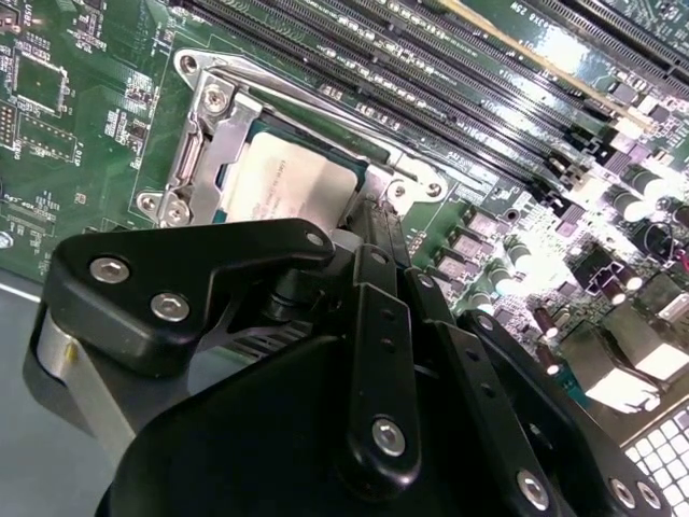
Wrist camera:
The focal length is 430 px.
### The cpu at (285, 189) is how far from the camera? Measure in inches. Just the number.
6.0

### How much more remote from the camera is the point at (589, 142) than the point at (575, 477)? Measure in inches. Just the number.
1.9

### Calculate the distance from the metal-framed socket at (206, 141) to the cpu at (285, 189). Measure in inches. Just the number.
1.2

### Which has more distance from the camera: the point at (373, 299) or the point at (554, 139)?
point at (554, 139)

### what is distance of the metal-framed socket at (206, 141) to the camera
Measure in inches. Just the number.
5.8

